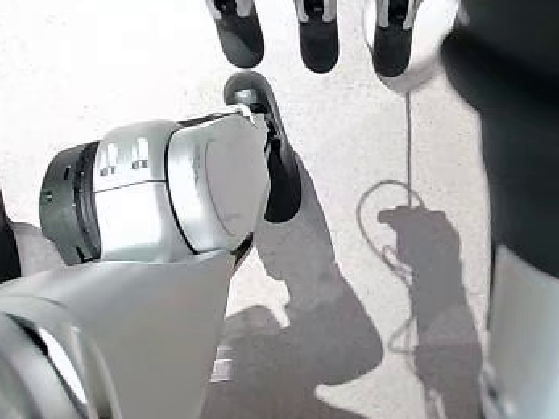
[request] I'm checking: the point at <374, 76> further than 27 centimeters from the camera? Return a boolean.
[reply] true
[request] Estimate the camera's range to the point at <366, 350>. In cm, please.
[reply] 72.3 centimeters
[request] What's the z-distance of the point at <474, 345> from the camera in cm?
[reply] 71.8 centimeters
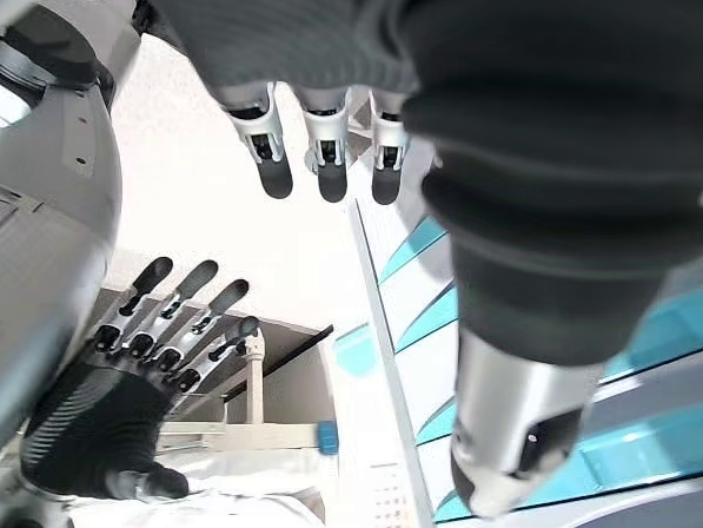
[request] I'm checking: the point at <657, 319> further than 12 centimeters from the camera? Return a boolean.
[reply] true
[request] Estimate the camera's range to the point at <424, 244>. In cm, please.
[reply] 50.6 centimeters
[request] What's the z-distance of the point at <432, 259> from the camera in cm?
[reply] 48.6 centimeters
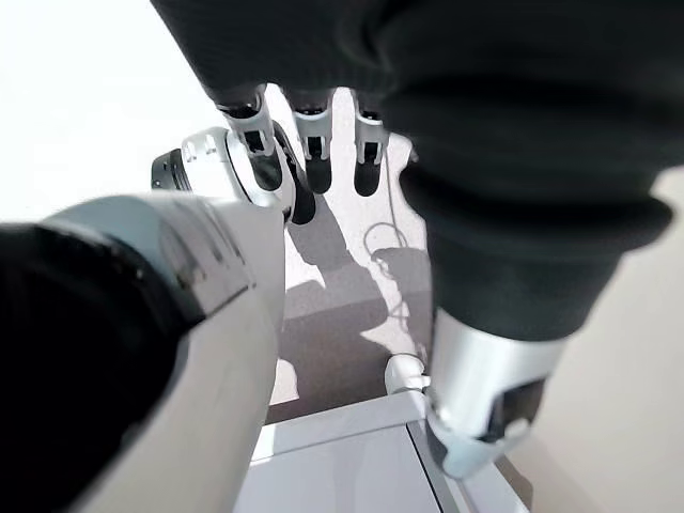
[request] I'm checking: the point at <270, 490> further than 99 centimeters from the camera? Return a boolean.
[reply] false
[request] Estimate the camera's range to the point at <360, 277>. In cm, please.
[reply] 73.3 centimeters
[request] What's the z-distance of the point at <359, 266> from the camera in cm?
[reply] 72.7 centimeters
